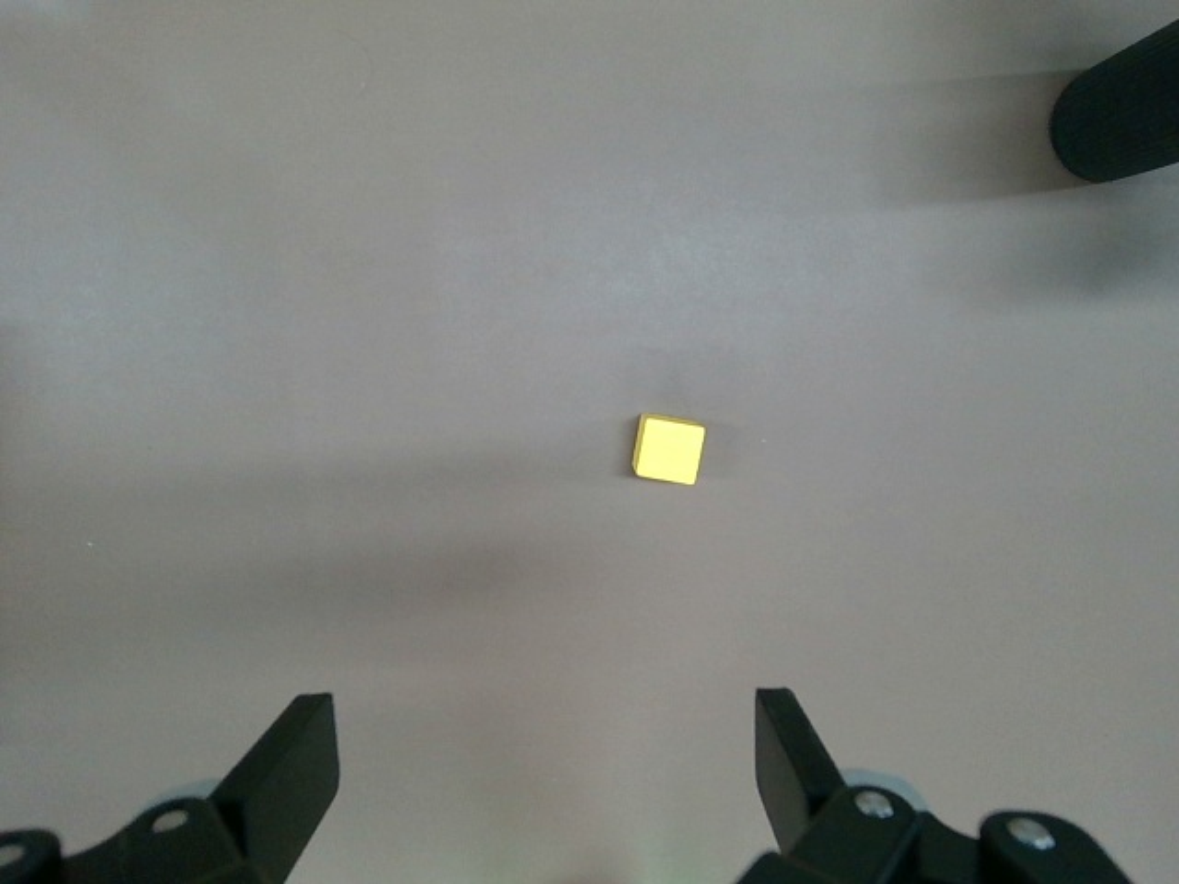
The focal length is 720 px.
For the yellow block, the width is 5.6 cm.
